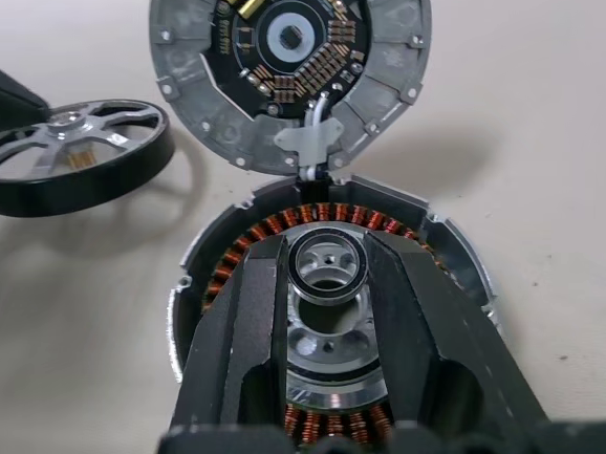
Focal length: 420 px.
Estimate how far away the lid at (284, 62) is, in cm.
14.1
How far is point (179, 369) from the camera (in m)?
0.112
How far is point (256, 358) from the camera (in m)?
0.062
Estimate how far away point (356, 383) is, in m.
0.110
